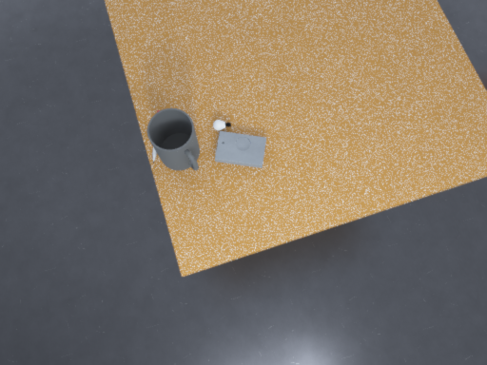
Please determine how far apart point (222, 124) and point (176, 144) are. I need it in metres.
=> 0.102
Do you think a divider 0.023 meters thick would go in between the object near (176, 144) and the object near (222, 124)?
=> yes
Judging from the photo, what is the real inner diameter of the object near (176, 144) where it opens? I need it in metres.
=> 0.079
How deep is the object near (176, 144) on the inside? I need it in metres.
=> 0.107
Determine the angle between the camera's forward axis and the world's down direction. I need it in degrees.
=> 17
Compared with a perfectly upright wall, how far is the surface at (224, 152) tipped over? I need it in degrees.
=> 90
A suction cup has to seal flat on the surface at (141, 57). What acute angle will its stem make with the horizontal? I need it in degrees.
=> 90
